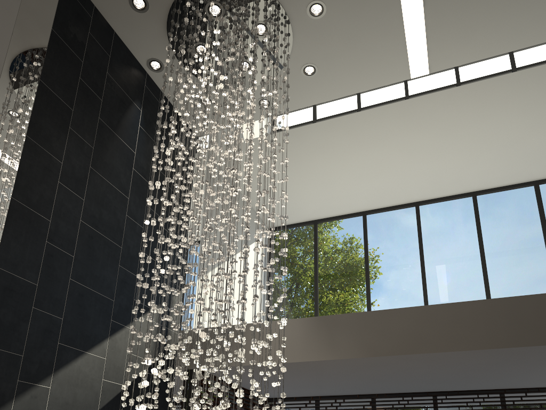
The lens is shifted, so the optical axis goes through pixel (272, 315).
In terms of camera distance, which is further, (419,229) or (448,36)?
(419,229)

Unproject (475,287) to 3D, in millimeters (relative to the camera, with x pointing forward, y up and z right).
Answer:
(6826, 417, 3012)

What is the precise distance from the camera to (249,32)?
4.73 metres

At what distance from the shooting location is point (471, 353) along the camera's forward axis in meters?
4.49

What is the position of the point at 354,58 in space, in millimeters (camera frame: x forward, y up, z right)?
(5005, 2796, 885)

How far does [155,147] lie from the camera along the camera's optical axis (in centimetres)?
414

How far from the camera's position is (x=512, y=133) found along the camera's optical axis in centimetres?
603

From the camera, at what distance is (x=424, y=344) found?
456 centimetres

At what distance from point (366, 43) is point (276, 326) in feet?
10.3

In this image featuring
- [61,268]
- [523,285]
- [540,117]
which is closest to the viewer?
[61,268]

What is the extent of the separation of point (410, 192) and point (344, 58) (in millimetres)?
2840

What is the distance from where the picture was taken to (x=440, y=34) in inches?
185

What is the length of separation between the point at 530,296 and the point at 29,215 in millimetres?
4416

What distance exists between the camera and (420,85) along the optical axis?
533cm

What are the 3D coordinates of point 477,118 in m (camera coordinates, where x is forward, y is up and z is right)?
(5.80, 2.48, 2.58)

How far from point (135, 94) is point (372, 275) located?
14.3 feet

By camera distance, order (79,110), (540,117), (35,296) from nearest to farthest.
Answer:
(35,296) < (79,110) < (540,117)

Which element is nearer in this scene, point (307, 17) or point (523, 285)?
point (307, 17)

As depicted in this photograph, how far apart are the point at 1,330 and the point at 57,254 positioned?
0.82m

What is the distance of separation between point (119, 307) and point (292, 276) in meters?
4.11

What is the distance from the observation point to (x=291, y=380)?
601 cm

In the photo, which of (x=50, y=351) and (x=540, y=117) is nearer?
(x=50, y=351)

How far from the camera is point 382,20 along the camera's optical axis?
4.58 m
